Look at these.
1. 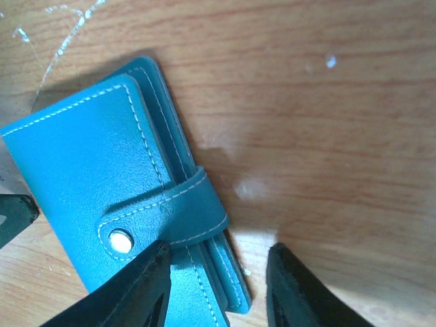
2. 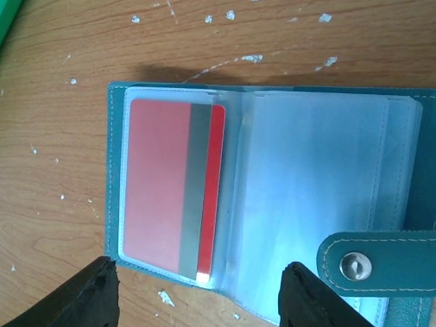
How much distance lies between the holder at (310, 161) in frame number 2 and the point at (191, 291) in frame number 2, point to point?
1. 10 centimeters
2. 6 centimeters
1
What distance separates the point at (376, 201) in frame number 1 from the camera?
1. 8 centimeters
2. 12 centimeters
1
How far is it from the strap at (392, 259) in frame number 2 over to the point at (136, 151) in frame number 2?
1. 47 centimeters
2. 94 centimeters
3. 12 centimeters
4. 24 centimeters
3
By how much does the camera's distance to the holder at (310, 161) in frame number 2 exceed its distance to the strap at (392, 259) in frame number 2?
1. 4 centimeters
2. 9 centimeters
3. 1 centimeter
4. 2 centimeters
4
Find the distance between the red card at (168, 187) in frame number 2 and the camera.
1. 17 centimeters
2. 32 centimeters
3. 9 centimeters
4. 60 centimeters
1
